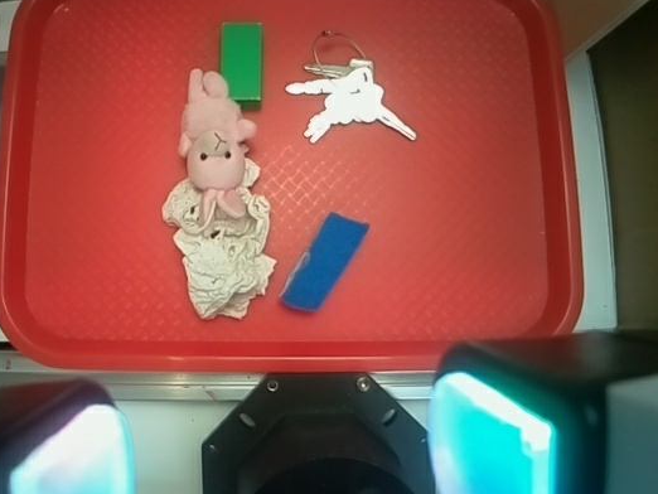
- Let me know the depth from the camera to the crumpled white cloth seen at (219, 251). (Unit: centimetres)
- about 28.2 cm
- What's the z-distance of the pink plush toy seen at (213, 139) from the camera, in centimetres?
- about 27.5 cm
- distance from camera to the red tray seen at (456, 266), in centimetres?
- about 31.5 cm
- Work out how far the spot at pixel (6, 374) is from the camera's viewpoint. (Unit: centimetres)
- about 27.6 cm
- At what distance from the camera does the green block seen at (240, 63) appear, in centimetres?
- about 30.3 cm
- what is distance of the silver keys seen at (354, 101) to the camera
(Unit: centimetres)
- about 31.8 cm
